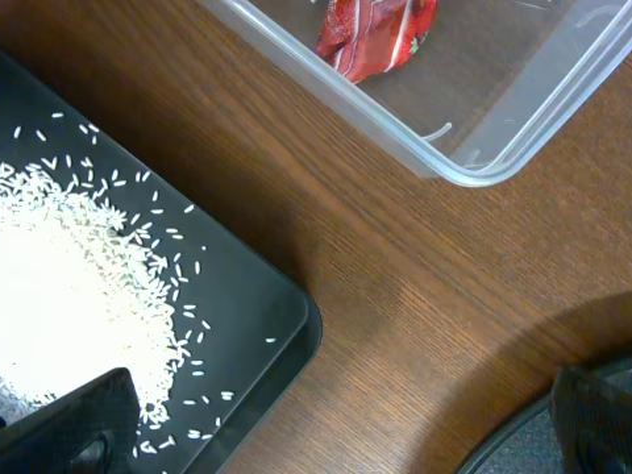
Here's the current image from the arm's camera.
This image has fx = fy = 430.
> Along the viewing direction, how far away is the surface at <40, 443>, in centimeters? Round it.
around 7cm
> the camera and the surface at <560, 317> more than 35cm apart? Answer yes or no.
no
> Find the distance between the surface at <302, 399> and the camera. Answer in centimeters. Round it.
around 25cm
